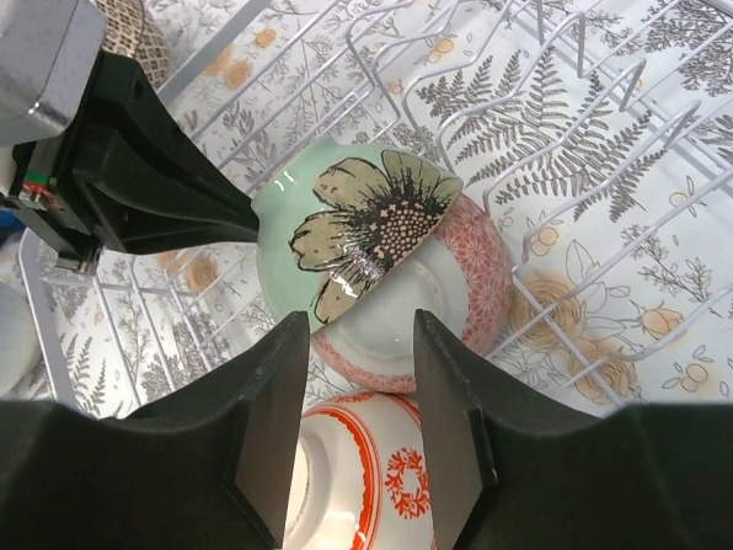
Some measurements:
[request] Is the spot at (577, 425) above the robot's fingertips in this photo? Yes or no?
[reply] no
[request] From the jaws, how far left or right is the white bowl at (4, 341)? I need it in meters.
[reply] left: 0.288m
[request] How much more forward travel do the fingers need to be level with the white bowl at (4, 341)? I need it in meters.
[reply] 0.114m
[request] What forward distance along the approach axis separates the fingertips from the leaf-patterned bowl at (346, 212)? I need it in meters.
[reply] 0.063m
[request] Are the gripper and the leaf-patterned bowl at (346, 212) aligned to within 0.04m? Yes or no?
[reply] yes
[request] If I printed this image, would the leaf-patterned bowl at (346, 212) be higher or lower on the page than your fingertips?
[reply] higher
